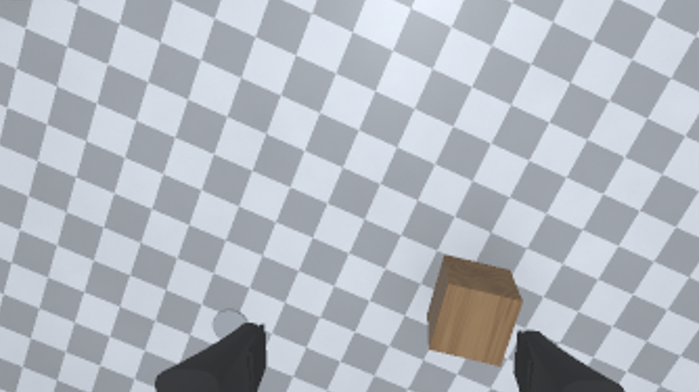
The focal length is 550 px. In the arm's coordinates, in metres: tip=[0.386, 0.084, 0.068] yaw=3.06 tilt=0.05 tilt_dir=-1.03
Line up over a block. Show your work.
Block: at (474, 311)
Spot straight below the gripper: (397, 252)
Offset right in the image ≈ 0.034 m
Offset up in the image ≈ -0.012 m
Image right, in the arm's axes = (cos(yaw), sin(yaw)) = (cos(3.06), sin(3.06)) = (-0.997, 0.082)
Image up, in the arm's axes = (-sin(yaw), cos(yaw)) = (-0.082, -0.997)
Move = offset right * image right + offset up * image up = 0.034 * (-0.997, 0.082) + (-0.012) * (-0.082, -0.997) = (-0.033, 0.015) m
Target = tip + move = (0.386, 0.084) + (-0.033, 0.015) = (0.353, 0.099) m
Distance to move = sqrt((-0.033)^2 + 0.015^2) = 0.036 m
Lined up before moving (within 0.02 m)? 0.036 >= 0.02, so no
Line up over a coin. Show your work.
Coin: at (227, 321)
Spot straight below the gripper: (397, 252)
Offset right in the image ≈ -0.087 m
Offset up in the image ≈ -0.040 m
Image right, in the arm's axes = (cos(yaw), sin(yaw)) = (cos(3.06), sin(3.06)) = (-0.997, 0.082)
Image up, in the arm's axes = (-sin(yaw), cos(yaw)) = (-0.082, -0.997)
Move = offset right * image right + offset up * image up = -0.087 * (-0.997, 0.082) + (-0.040) * (-0.082, -0.997) = (0.090, 0.033) m
Target = tip + move = (0.386, 0.084) + (0.090, 0.033) = (0.476, 0.117) m
Distance to move = sqrt(0.090^2 + 0.033^2) = 0.096 m
Lined up before moving (within 0.02 m)? 0.096 >= 0.02, so no
